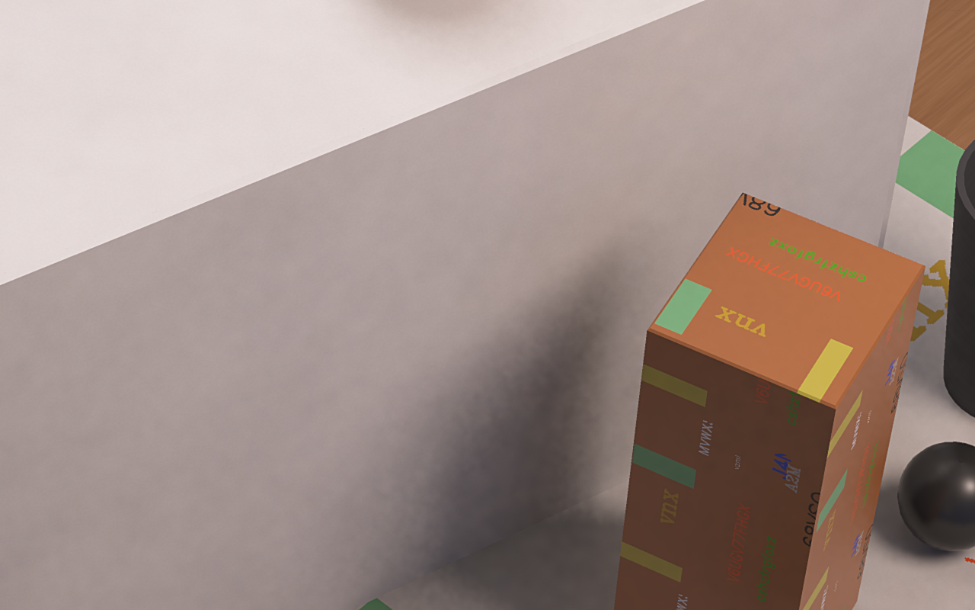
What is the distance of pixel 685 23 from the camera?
115.8cm

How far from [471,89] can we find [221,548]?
0.672 ft

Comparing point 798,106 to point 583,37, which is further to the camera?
point 798,106

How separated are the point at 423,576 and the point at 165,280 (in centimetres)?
24.8

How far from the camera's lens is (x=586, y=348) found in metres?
1.26

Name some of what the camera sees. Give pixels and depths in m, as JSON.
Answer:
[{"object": "box", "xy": [765, 418], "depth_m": 1.134}]

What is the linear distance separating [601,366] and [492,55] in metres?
0.18

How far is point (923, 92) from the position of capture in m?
2.55

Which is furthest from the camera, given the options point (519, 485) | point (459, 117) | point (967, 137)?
point (967, 137)

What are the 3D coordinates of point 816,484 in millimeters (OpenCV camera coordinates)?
(112, 61, 1144)

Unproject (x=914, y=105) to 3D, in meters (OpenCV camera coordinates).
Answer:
(0.323, -0.151, 2.539)

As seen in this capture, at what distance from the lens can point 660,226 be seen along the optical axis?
1231 millimetres

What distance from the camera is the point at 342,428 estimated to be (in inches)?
47.38

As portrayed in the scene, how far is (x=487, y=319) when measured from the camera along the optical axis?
3.965ft

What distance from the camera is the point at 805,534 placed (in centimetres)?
116.4

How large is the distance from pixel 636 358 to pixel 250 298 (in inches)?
8.23

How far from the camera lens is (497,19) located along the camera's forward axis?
1.14 metres

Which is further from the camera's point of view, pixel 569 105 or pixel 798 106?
pixel 798 106
